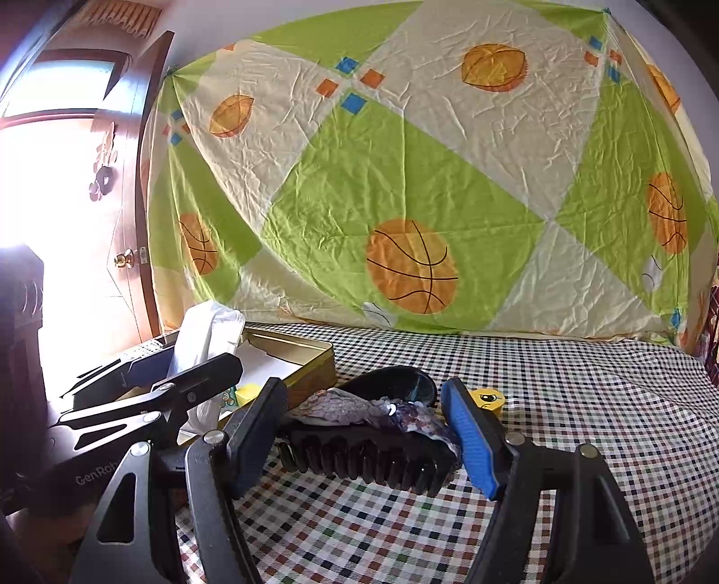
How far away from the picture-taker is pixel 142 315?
70.6 cm

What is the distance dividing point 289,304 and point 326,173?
281 mm

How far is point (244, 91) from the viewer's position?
1.450 ft

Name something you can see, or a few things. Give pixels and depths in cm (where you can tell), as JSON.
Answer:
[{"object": "clear box", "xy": [202, 337]}, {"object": "wooden door", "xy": [135, 216], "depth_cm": 60.6}]

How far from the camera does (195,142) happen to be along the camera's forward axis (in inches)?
20.28

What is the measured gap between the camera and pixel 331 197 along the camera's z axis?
0.46 m

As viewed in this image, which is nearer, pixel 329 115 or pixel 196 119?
pixel 329 115

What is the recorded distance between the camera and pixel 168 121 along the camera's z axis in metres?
0.52

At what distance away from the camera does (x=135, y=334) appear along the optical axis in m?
0.76

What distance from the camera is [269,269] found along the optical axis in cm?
56.5

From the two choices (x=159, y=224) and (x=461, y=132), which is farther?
(x=159, y=224)

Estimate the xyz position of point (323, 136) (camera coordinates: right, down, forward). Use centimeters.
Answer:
(-7.2, -31.5, 43.0)

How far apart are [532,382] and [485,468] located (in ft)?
1.02

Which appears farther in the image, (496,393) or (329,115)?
(329,115)

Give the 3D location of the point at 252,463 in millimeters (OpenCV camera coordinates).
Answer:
(-34, 48, 71)

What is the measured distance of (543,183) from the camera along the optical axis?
1.121 feet

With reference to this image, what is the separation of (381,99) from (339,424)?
503 mm

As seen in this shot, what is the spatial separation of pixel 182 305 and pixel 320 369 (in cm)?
61.9
